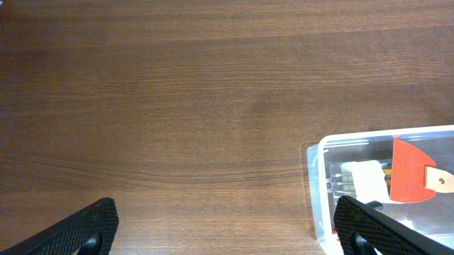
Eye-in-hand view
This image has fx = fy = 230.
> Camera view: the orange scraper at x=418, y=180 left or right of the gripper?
Right.
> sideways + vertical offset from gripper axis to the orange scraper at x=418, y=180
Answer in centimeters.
Right: 29.6 cm; down: 15.6 cm.
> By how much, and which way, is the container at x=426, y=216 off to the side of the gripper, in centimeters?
Right: 32.7 cm.
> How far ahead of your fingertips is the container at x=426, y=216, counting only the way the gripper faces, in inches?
8.0 in.
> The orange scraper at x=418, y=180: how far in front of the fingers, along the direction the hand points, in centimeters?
21.1 cm.
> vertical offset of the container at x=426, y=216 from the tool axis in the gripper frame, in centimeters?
Down: 22.3 cm.
